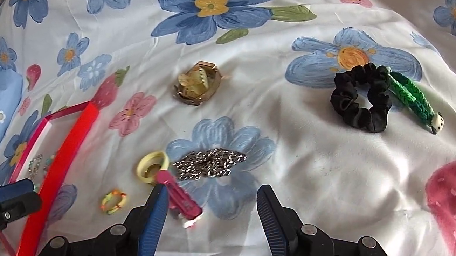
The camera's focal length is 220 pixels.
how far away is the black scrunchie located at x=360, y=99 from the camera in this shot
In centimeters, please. 15.8
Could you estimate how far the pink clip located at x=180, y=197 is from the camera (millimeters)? 165
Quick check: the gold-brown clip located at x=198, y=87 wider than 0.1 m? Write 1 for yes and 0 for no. 0
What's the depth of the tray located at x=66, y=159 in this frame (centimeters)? 25.9
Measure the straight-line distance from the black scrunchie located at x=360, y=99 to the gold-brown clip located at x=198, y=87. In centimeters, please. 17.3
